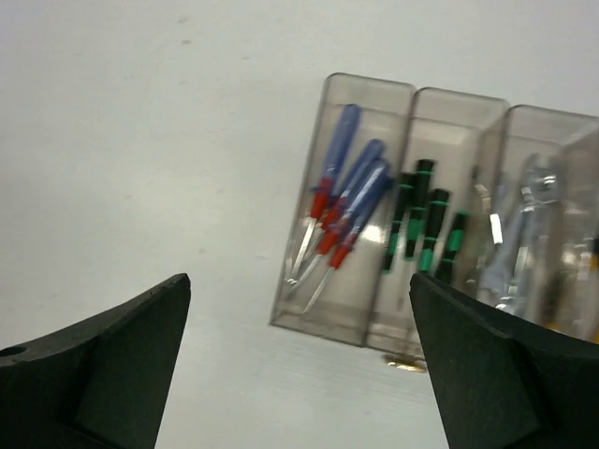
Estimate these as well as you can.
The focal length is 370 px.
- Find the real distance, not the image one, between the point at [323, 436] and the point at [40, 356]. Reply in plain English.
- The real-world distance between the point at [323, 436] and the point at [40, 356] is approximately 33.5 cm.
- Check whether the distance from the camera to the point at [154, 319] exceeds 21 cm. (yes/no)
- No.
- How long would a straight line from the point at [154, 319] to the point at [176, 108] be? Reply in plain English.
- Between the point at [154, 319] and the point at [176, 108], the distance is 33.5 cm.
- I'd like the distance from the camera to the point at [466, 212]. Reply in plain English.
- The distance from the camera to the point at [466, 212] is 35.4 cm.
- Of the point at [40, 356] and the point at [176, 108], which one is farther from the camera? Reply in plain English.
- Of the point at [176, 108] and the point at [40, 356], the more distant from the viewpoint is the point at [176, 108].
- How far does the point at [323, 436] lie from the point of view of this shot? Reply in plain English.
- The depth of the point at [323, 436] is 34.9 cm.
- what depth is the point at [533, 347] at
Reply in plain English.
- The point at [533, 347] is at a depth of 7.4 cm.
- Is the point at [164, 224] more than 90 cm from where the picture was taken? (yes/no)
- No.
